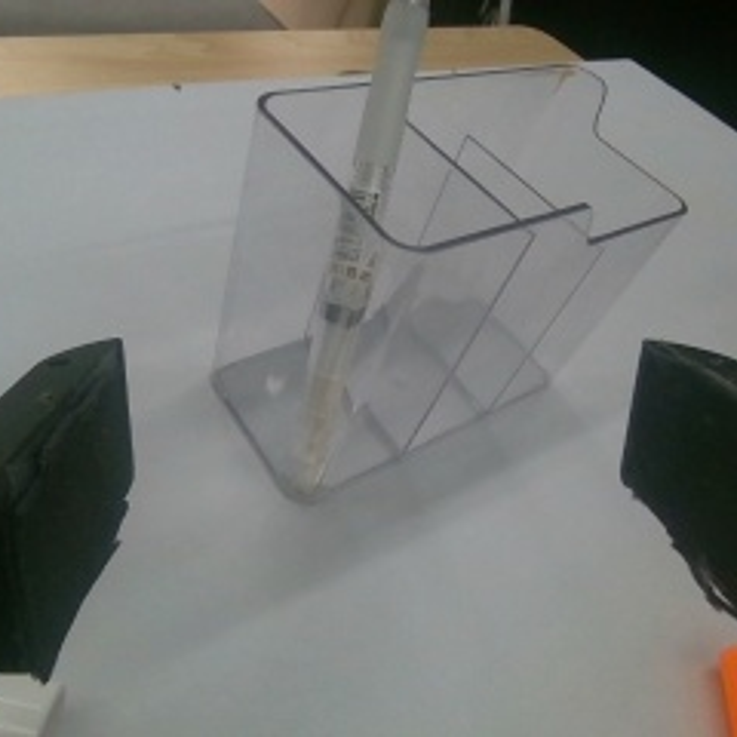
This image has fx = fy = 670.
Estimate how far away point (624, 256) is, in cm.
19.8
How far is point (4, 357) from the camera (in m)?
0.215
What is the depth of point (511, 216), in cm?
19.9
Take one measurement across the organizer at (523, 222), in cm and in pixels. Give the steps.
Physical span ≈ 14.2 cm
Edge pixels: (221, 332), (603, 142)
Span in the image = √((603 - 221)² + (332 - 142)²) = 427 px
